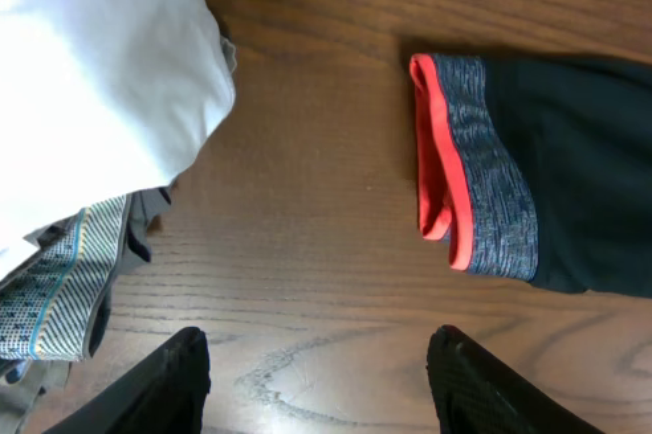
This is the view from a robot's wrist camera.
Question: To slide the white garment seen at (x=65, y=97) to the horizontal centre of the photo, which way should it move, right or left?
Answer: right

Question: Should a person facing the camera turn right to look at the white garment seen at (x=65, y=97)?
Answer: yes

